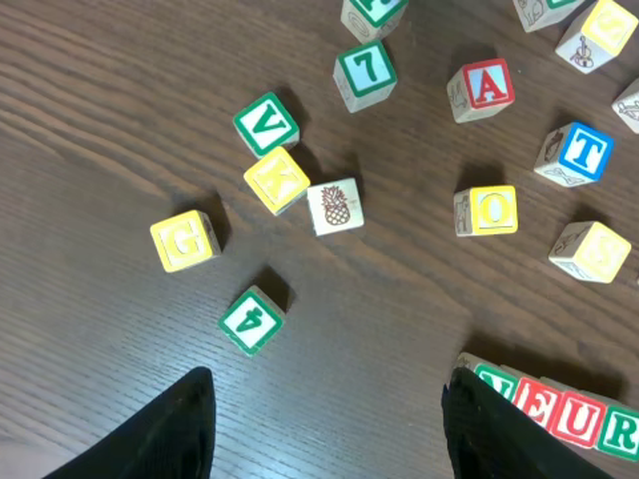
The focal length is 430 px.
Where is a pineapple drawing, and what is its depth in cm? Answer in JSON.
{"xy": [333, 197], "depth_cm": 26.4}
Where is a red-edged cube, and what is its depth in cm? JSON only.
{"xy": [481, 93], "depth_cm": 27.1}
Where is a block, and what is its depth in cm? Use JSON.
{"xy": [183, 233], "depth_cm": 25.8}
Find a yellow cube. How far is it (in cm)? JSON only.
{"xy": [277, 180], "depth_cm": 26.2}
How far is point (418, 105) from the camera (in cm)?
29.9
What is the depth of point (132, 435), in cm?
6.6
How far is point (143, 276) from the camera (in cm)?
28.6
